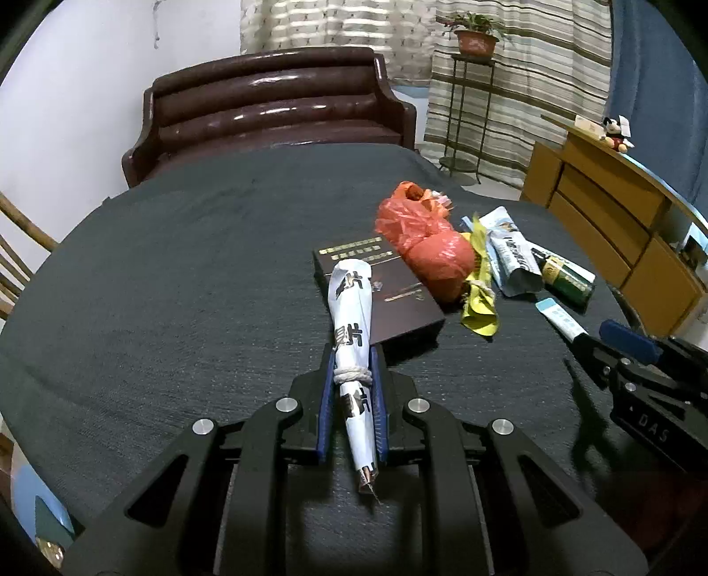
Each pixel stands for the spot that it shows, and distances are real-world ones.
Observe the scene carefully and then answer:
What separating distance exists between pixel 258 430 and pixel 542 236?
308 millimetres

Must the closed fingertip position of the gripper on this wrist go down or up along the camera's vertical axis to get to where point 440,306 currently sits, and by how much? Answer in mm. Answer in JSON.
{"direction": "up", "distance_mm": 22}

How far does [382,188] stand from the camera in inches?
12.13

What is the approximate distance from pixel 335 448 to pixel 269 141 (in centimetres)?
169.9

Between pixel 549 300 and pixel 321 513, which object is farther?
pixel 549 300

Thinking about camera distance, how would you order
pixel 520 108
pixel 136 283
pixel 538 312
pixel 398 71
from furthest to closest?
pixel 398 71 > pixel 520 108 > pixel 136 283 > pixel 538 312

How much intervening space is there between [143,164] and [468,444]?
6.280 feet

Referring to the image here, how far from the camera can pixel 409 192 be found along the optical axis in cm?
23.3

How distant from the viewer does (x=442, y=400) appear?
0.131m

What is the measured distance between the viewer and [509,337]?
0.159 m

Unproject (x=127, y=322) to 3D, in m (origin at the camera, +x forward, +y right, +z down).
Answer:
(0.161, -0.184, 0.029)

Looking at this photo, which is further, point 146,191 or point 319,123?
point 319,123

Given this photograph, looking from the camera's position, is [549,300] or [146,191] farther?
[146,191]

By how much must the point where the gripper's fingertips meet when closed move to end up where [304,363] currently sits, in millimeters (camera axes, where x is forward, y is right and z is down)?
(18, -29, 9)

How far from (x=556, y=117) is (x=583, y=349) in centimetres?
202.1

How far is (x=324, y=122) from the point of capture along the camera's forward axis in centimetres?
168.1

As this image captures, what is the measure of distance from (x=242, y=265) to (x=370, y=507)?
0.633 feet

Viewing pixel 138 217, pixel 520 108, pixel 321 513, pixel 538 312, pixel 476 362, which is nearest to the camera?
pixel 321 513

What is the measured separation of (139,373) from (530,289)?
0.287m

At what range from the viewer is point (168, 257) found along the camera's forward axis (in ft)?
0.721

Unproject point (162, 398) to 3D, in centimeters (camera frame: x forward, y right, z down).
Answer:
(12.3, -11.6, 6.7)

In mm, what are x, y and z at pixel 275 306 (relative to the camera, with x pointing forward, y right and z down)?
(179, -55, 13)

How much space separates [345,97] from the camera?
1.696 m

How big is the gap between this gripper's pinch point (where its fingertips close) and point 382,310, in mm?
32

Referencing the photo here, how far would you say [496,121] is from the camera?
1531mm

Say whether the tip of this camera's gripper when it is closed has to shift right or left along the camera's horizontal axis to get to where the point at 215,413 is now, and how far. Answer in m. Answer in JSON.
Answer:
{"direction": "left", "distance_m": 0.076}

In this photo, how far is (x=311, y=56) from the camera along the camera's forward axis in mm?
1453
